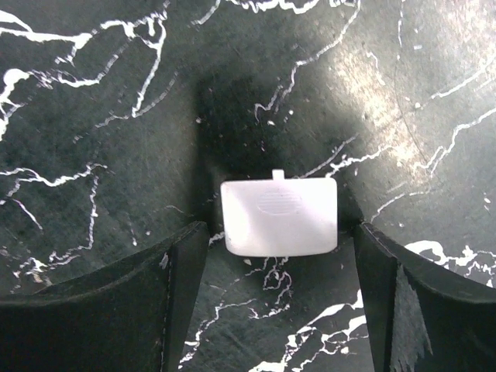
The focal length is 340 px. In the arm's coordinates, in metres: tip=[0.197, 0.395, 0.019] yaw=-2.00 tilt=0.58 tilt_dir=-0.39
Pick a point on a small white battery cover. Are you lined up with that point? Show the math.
Small white battery cover: at (279, 216)
Spot straight below the gripper: (278, 229)
Gap right in the picture ≈ 0.001 m
Gap up in the picture ≈ 0.007 m
Picture right, in the arm's axes = (cos(yaw), sin(yaw)) = (cos(-2.00), sin(-2.00)) = (-0.416, -0.909)
Picture up, in the arm's axes = (-sin(yaw), cos(yaw)) = (0.909, -0.416)
Move = gap right * picture right + gap up * picture up = 0.001 * (-0.416, -0.909) + 0.007 * (0.909, -0.416) = (0.006, -0.004) m
New position = tip + move = (0.197, 0.395) + (0.006, -0.004) = (0.203, 0.391) m
Length of the move = sqrt(0.006^2 + (-0.004)^2) = 0.007 m
Lined up (within 0.02 m)? 0.007 < 0.02, so yes
